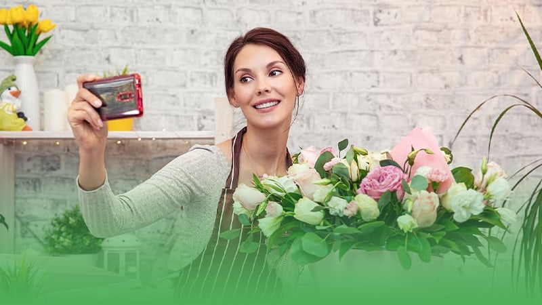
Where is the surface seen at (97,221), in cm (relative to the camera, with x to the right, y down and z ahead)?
(-33, 13, 116)

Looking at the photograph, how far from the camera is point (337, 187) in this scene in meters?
0.83

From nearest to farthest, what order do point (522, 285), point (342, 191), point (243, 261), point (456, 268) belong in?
point (342, 191), point (243, 261), point (522, 285), point (456, 268)

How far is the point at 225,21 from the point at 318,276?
2.40m

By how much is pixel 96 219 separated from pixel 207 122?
1939 mm

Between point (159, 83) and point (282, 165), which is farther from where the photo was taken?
point (159, 83)

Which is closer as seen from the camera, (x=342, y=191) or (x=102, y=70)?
(x=342, y=191)

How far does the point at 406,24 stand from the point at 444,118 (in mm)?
520

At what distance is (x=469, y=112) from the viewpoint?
315 cm

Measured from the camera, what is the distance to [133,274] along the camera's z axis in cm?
286

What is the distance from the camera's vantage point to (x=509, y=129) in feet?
10.4

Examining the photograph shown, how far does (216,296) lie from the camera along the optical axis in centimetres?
144

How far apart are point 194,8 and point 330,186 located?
2412 mm

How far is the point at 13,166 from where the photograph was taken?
9.92 ft

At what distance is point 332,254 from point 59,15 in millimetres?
2631

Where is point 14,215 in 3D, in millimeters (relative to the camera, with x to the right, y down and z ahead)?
(-1262, 308, 3023)

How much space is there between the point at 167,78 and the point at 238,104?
1588 millimetres

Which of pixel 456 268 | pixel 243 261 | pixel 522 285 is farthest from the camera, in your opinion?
pixel 456 268

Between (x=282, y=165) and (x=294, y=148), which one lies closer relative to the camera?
(x=282, y=165)

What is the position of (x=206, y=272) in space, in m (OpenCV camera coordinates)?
(-0.16, 0.29, 1.49)

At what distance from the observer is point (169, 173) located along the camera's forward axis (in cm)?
141

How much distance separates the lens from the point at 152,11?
3059 mm

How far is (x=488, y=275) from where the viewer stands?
805 millimetres
